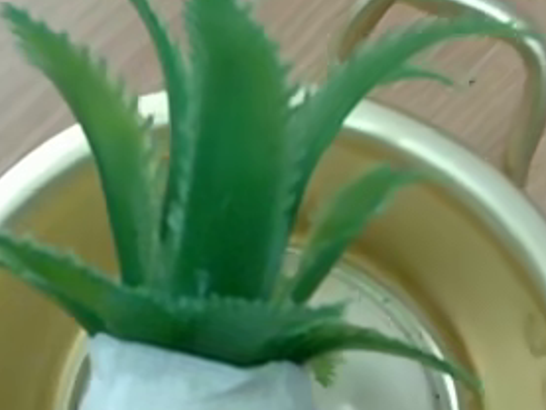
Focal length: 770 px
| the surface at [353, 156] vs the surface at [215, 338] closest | The surface at [215, 338] |
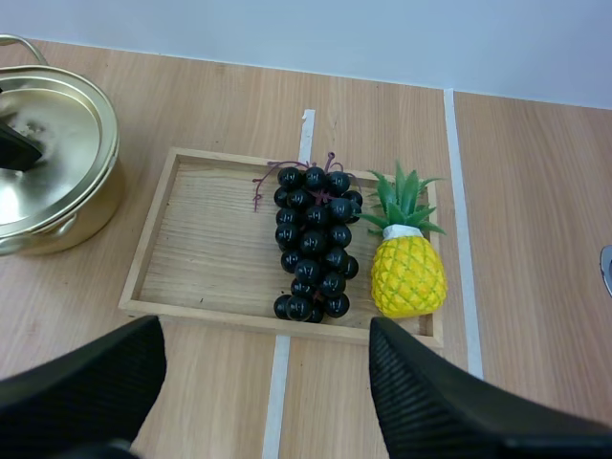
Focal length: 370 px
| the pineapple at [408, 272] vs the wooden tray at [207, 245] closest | The pineapple |
